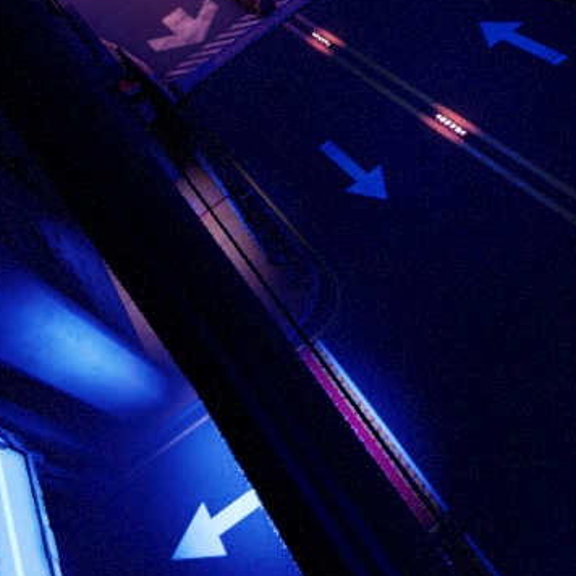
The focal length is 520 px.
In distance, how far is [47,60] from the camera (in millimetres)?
640

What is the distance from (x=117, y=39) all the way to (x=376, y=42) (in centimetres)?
1200

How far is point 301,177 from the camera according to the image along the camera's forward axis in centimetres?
1426

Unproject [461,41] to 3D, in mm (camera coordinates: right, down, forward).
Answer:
(4855, -6839, 14825)

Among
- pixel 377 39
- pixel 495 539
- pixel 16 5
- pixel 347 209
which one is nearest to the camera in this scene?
pixel 16 5

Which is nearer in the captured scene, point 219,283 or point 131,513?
point 219,283

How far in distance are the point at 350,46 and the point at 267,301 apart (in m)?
9.22

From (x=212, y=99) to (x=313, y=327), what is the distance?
9805mm

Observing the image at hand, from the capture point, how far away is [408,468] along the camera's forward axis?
9392mm

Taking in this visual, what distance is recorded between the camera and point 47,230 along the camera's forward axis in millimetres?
12282

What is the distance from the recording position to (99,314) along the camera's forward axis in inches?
453

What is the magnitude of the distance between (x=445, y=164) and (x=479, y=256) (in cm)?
285

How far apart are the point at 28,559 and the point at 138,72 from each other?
12.0m

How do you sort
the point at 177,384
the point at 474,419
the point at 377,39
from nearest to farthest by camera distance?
the point at 474,419 < the point at 177,384 < the point at 377,39

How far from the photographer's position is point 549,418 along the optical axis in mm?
9028

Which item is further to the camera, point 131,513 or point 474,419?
point 131,513

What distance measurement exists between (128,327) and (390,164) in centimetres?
780

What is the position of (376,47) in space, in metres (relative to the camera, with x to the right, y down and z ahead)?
(2.66, -7.19, 15.99)

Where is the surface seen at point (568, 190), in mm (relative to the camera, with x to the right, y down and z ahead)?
(6024, -2067, 11244)

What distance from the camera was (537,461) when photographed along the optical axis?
28.6ft

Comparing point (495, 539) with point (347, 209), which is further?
point (347, 209)

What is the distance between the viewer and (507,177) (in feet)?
39.2

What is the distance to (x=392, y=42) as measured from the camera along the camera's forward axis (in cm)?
1585
